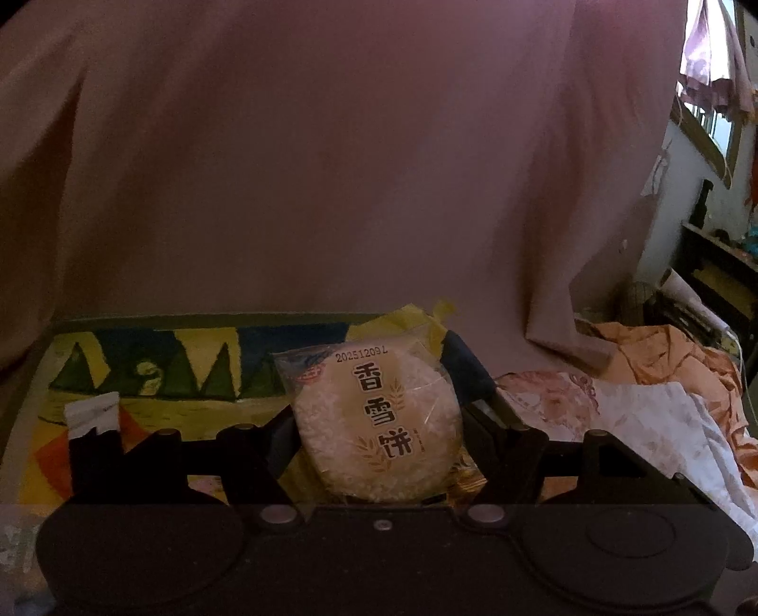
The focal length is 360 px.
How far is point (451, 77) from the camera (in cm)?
28.1
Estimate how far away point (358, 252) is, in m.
0.355
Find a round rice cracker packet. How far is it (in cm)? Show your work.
Position in the image: (377, 411)
Edges: (299, 432), (460, 412)
Span in the image = sqrt((460 - 299)^2 + (432 - 412)^2) = 162 px
Real span ≈ 6.6 cm
Depth = focal length * real span / span in the image = 360 * 6.6 / 162 = 14.7 cm
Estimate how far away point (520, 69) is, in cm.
29.5
